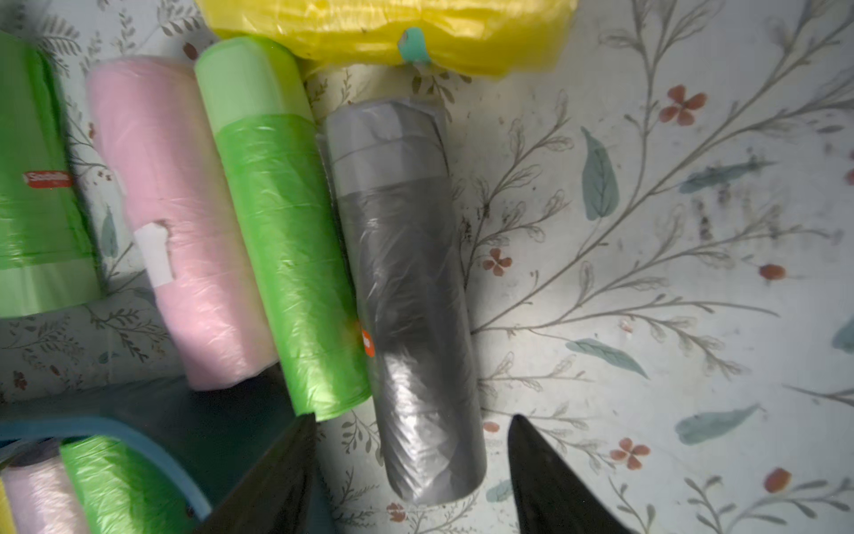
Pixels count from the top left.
> How far are the fingers' ends from the pink roll at column 152, row 138, in meters?
0.143
> tcp to the green roll at column 253, row 95 along the approach axis, how far
(in meters)
0.066
> To get the tool pointing straight at the green roll at column 253, row 95, which way do I go and by how much, in meters? Positive means right and up.
(-0.062, 0.090)
